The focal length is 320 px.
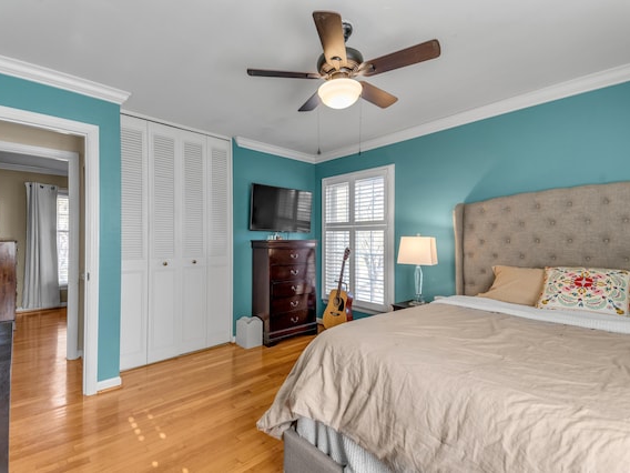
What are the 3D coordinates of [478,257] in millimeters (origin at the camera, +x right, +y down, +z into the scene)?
(1489, 188, 2960)

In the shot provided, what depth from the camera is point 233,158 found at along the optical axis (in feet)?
12.6

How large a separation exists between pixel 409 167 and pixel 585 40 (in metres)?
1.75

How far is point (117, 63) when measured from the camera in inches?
86.1

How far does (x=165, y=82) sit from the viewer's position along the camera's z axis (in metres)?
2.46

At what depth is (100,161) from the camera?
101 inches

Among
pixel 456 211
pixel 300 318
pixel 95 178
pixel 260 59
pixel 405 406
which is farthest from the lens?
pixel 300 318

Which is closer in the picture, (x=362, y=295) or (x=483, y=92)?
(x=483, y=92)

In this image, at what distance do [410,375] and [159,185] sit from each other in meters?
3.00

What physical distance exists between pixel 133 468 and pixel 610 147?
3.75 metres

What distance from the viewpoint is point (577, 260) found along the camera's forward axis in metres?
2.45

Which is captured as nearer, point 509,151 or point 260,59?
point 260,59

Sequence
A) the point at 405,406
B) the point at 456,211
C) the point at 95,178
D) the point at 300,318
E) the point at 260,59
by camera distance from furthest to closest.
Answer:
the point at 300,318
the point at 456,211
the point at 95,178
the point at 260,59
the point at 405,406

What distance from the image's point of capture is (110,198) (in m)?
2.63

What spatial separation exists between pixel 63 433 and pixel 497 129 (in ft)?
13.3

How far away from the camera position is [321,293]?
4594mm

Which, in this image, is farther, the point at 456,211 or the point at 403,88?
the point at 456,211

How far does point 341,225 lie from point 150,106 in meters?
2.59

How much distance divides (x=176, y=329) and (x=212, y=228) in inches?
45.4

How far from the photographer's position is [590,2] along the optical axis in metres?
1.70

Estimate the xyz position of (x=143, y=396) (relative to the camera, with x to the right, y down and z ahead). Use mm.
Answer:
(-1363, 1273, 2499)

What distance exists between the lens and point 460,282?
120 inches

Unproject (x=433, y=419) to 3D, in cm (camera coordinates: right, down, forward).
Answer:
(40, 63, 111)
